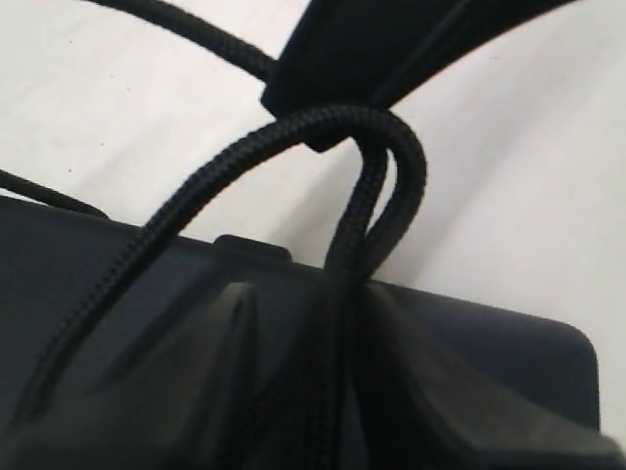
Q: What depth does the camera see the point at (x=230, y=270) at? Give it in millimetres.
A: 170 millimetres
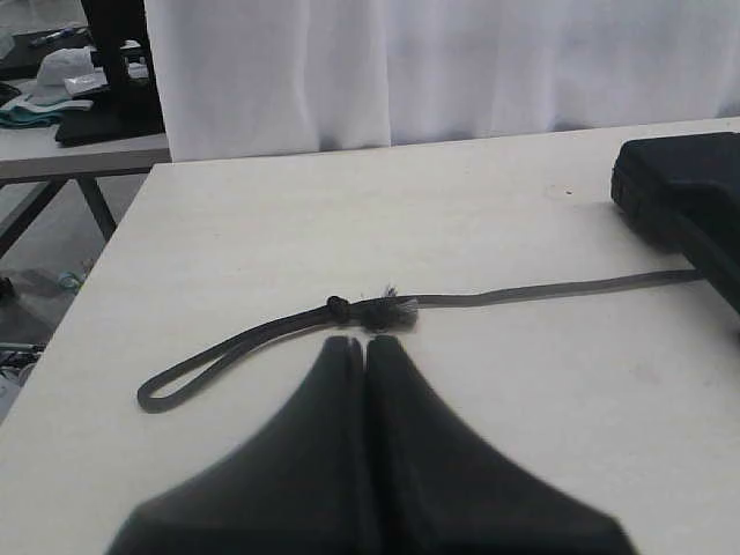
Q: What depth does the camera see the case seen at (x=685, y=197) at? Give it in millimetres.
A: 419 millimetres
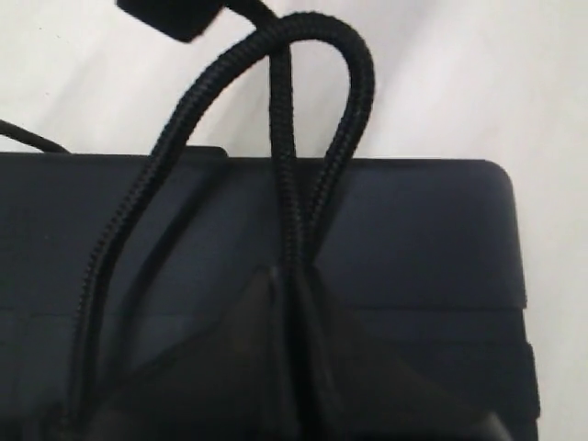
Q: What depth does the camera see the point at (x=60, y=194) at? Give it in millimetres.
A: 177 millimetres
